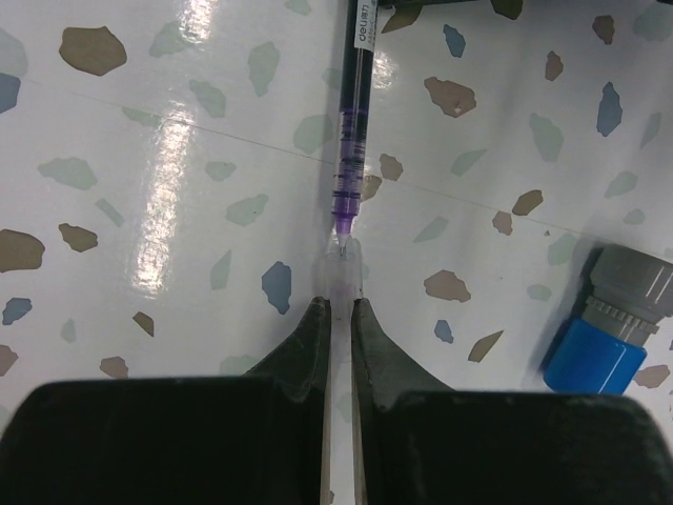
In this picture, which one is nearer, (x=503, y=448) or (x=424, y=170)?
(x=503, y=448)

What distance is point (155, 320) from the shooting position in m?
0.15

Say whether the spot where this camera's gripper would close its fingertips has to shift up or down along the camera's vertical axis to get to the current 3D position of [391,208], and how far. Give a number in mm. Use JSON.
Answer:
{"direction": "up", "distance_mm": 37}

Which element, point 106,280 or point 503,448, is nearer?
point 503,448

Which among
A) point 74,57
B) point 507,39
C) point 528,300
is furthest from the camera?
point 528,300

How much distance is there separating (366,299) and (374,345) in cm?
4.9

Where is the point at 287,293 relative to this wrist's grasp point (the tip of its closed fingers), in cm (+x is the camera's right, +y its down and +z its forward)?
(-2.0, -0.5, 0.6)

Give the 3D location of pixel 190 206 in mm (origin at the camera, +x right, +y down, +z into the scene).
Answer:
(-54, -18, 144)

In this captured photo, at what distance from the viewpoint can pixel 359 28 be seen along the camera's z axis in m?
0.13

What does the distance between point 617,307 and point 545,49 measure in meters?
0.10

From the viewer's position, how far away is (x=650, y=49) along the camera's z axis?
0.16 meters

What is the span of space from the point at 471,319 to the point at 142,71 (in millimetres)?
151

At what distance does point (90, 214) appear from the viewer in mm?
139

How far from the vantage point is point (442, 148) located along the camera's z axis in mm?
154

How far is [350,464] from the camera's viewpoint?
0.18m

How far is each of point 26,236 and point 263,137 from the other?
8.6cm

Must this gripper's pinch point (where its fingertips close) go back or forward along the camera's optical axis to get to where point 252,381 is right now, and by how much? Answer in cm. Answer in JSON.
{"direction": "back", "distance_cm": 11.3}

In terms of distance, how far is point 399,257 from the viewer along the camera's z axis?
160 millimetres

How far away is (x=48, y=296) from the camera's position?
0.14 meters

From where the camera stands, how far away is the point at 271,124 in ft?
0.47

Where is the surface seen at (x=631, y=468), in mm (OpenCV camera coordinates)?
(21, 15, 30)

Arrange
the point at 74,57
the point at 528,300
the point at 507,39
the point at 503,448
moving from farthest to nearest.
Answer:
the point at 528,300 → the point at 507,39 → the point at 74,57 → the point at 503,448

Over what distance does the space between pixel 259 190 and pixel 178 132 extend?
3.3 cm

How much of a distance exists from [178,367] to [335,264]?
0.07m

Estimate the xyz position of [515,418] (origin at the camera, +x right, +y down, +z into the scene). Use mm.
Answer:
(13, 12, 32)

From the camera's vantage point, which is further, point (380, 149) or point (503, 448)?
point (380, 149)

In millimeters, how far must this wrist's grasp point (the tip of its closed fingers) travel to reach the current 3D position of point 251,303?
34
